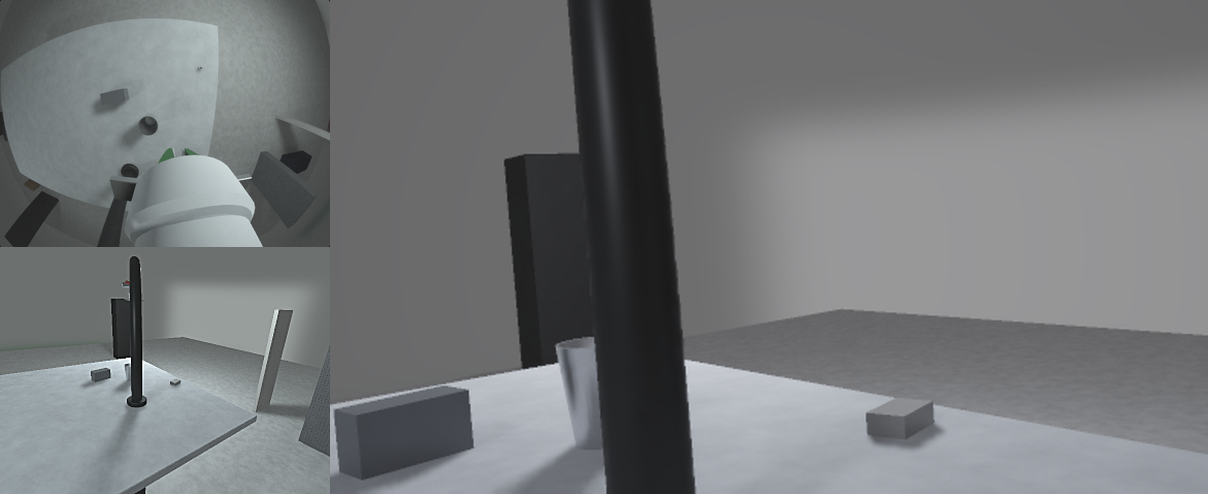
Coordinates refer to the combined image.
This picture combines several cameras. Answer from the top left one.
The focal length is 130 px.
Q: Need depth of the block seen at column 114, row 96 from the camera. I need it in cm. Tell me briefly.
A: Somewhere near 44.2 cm.
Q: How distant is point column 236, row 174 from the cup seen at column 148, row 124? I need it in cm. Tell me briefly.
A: Looks like 157.4 cm.
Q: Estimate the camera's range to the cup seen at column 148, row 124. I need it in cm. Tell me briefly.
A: The camera is 52.2 cm from the cup seen at column 148, row 124.
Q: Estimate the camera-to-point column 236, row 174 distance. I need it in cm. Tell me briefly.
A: Approximately 146.0 cm.
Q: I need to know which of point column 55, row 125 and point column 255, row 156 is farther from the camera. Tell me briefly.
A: I think point column 255, row 156.
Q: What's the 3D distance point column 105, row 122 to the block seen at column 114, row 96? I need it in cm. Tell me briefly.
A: About 14.5 cm apart.
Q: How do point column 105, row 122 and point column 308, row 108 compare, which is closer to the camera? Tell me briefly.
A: Pretty sure it's point column 105, row 122.
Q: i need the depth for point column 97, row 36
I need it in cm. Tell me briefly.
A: 41.8 cm.
